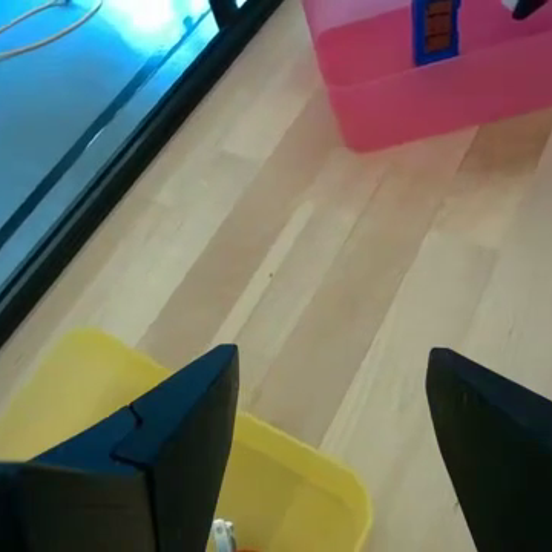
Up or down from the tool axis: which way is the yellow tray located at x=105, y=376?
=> down
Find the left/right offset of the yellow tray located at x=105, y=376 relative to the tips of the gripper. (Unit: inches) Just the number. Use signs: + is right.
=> -4.6
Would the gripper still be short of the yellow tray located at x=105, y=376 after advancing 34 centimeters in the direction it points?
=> No
